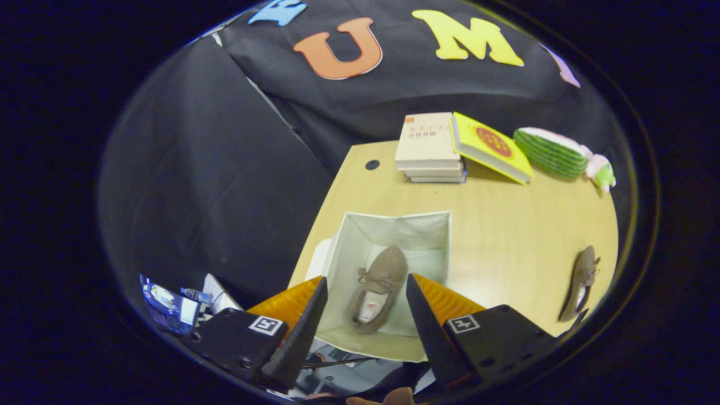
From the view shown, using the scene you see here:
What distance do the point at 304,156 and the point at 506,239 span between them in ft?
3.492

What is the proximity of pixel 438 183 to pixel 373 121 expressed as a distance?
441 mm

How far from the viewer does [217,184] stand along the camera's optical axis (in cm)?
64.3

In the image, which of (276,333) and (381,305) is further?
(381,305)

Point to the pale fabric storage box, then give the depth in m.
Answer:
[394, 233], 0.361 m

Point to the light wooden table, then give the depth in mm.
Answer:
(505,225), 354 mm

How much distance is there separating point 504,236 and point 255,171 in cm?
102.8

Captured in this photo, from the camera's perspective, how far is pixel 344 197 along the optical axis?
62.7 cm

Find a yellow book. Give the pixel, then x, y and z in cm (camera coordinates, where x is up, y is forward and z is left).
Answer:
(490,148), at (17.9, 36.6, -31.2)

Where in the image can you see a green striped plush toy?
(554, 152)

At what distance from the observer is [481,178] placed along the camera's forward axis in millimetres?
463

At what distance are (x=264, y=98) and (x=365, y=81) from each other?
0.565 meters

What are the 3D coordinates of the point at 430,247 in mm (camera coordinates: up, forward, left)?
(-94, 381, -140)

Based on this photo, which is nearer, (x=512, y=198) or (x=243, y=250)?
(x=512, y=198)

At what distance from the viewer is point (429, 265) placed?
0.374m

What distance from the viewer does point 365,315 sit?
0.342 meters

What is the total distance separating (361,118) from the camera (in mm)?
715

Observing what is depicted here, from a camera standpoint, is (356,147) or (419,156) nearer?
(419,156)

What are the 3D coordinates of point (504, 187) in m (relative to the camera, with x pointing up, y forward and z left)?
(0.074, 0.413, -0.391)

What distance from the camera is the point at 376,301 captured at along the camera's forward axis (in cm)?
35.5

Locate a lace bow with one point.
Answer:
(363, 275)

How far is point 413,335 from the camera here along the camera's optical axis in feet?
0.931
